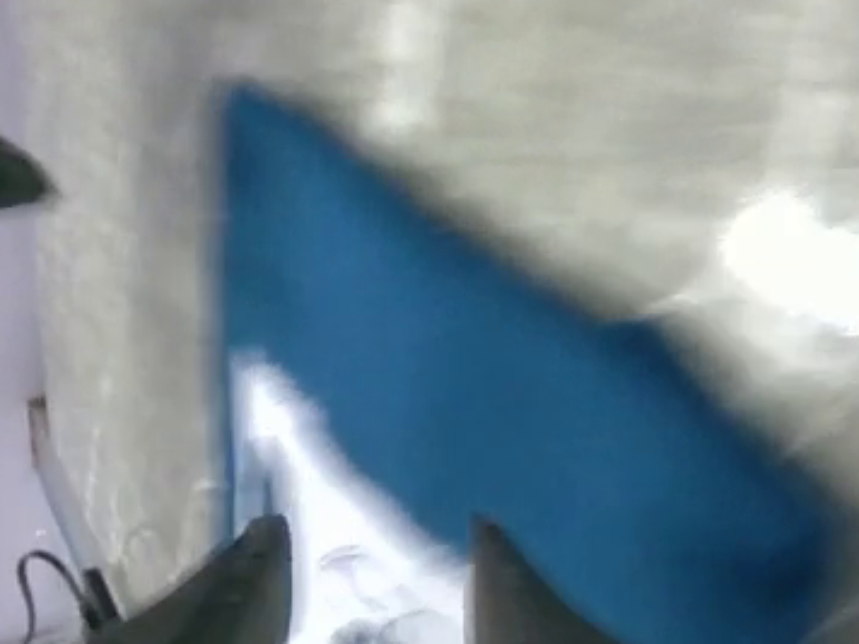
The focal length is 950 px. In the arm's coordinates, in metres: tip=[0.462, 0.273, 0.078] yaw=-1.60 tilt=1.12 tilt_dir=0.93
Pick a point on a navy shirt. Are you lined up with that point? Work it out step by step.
Navy shirt: pixel (534, 430)
Spot straight below the gripper: (588, 488)
Offset right in the picture ≈ -0.016 m
Offset up in the picture ≈ 0.006 m
Picture right, in the arm's axes = (cos(yaw), sin(yaw)) = (cos(-1.60), sin(-1.60)) = (-0.029, -1.000)
Picture up, in the arm's axes = (-sin(yaw), cos(yaw)) = (1.000, -0.029)
Move = offset right × picture right + offset up × picture up = -0.016 × (-0.029, -1.000) + 0.006 × (1.000, -0.029) = (0.006, 0.016) m
Target = tip + move = (0.462, 0.273) + (0.006, 0.016) = (0.468, 0.289) m
Length of the move = √(0.006² + 0.016²) = 0.017 m
Lined up (within 0.02 m)? 0.017 < 0.02, so yes
